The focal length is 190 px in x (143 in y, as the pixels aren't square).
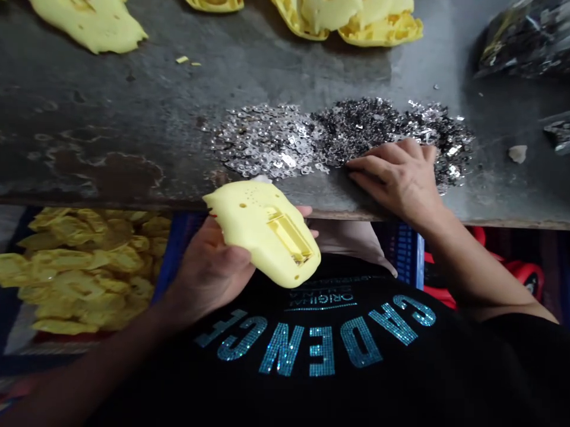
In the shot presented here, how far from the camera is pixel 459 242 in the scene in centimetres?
17.4

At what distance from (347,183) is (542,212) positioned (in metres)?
0.350

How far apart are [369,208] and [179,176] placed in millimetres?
226

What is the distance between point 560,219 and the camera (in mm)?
213

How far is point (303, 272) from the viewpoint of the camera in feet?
0.520

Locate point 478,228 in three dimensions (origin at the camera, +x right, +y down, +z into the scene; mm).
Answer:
(682, 76, 528)

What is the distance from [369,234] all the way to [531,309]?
0.864 feet

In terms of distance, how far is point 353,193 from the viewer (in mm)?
236

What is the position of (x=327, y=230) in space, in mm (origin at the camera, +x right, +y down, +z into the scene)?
(89, 48, 392)

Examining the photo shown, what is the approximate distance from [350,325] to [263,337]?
0.215 ft

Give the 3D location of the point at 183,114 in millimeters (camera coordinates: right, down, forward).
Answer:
(-111, -152, 262)

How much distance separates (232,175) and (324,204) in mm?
115

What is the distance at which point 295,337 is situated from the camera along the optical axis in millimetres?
151

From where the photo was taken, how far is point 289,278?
15.2 centimetres

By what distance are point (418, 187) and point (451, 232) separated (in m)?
0.083

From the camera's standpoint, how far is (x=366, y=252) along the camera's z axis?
1.136 feet

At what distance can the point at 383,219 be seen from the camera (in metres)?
0.227

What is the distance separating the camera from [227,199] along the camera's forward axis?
0.477 ft
